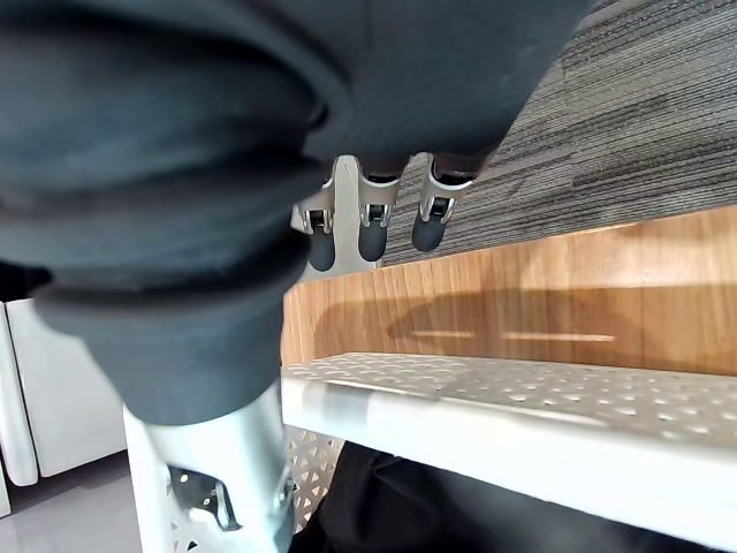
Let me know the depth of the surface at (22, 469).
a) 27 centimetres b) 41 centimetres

a)

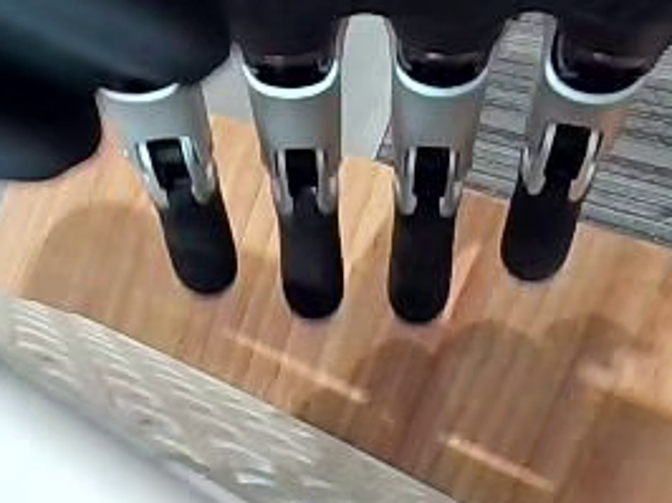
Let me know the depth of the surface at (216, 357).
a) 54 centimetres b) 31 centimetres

b)

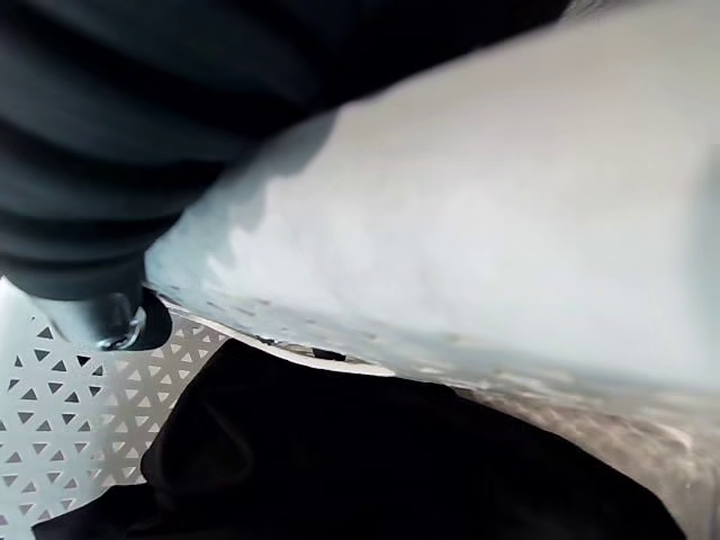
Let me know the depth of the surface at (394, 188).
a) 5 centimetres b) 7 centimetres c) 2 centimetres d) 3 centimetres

a)

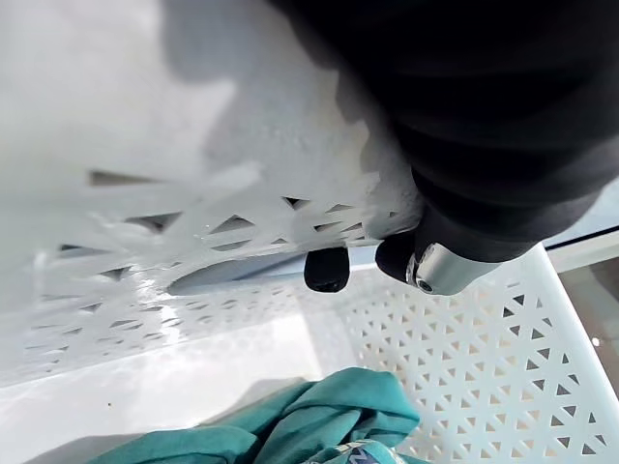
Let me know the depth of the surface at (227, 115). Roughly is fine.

5 centimetres

